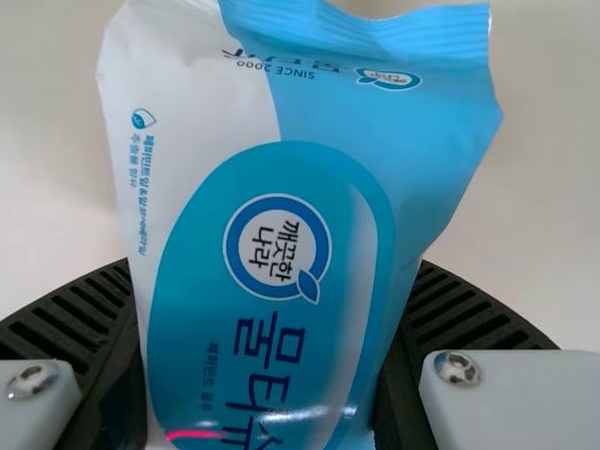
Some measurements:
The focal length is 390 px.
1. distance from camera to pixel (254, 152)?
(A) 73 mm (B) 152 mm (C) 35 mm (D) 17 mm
(A) 73 mm
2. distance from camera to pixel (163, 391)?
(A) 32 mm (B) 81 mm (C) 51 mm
(B) 81 mm
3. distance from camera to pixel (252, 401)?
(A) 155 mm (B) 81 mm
(B) 81 mm
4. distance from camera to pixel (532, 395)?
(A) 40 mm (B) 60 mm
(B) 60 mm
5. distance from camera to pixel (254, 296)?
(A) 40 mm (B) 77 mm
(B) 77 mm
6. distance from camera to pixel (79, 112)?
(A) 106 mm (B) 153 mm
(B) 153 mm
